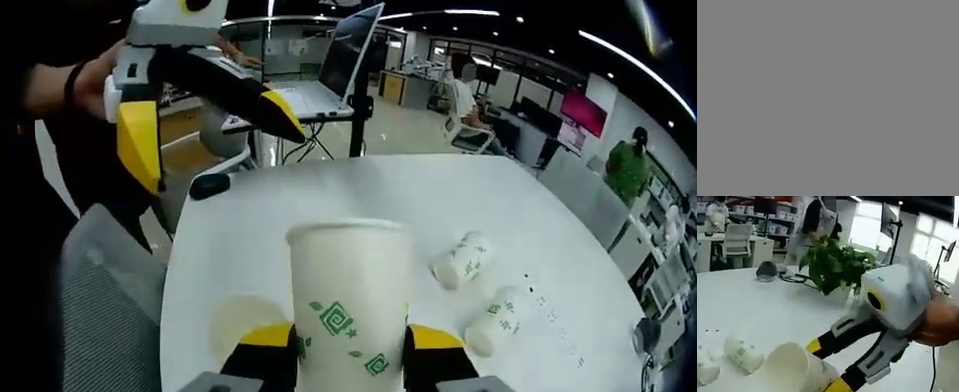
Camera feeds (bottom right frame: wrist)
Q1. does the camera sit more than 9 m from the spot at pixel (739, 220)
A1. No.

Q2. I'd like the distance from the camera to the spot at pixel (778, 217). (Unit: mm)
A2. 5055 mm.

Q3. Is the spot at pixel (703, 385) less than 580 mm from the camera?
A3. Yes.

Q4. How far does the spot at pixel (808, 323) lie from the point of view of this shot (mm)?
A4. 676 mm.

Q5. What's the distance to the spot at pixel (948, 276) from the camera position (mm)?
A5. 4282 mm.

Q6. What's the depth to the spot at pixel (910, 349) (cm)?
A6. 69.2 cm.

